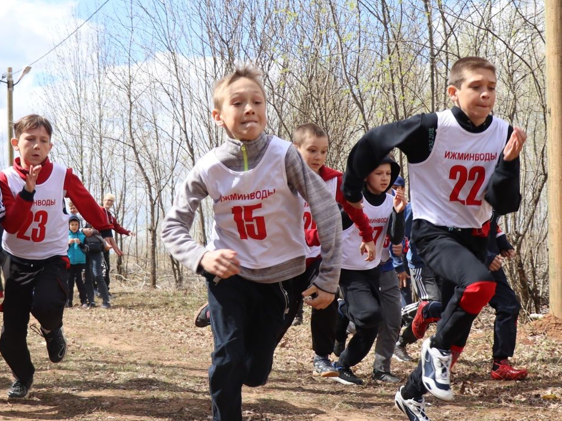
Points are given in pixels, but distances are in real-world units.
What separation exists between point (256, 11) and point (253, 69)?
1261 centimetres

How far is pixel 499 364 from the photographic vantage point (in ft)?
24.5

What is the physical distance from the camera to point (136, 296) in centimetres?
1944

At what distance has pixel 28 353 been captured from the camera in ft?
21.4

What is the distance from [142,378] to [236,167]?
3507 mm

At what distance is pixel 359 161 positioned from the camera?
512 centimetres

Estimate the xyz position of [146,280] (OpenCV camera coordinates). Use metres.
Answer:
(-3.95, 2.07, 24.80)

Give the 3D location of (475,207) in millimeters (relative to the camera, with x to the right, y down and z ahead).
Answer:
(1196, -17, 5318)

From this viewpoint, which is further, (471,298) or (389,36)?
(389,36)

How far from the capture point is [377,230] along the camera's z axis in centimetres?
722

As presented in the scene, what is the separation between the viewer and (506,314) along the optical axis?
295 inches

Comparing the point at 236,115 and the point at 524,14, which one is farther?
the point at 524,14

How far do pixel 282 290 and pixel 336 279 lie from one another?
0.29 metres

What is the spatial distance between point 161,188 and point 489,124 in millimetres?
18471

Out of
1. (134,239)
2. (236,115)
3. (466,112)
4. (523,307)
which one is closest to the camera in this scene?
(236,115)

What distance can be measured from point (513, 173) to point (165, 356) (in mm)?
5111

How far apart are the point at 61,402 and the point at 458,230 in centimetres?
316

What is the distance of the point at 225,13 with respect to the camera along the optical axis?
1705 cm

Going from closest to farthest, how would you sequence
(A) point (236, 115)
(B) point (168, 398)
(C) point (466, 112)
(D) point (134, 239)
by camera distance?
(A) point (236, 115)
(C) point (466, 112)
(B) point (168, 398)
(D) point (134, 239)

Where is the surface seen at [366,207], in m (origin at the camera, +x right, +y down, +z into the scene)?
(0.72, -0.03, 7.24)

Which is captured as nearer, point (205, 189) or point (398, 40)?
point (205, 189)

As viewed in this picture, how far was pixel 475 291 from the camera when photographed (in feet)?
15.9

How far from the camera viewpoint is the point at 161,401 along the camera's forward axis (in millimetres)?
6322
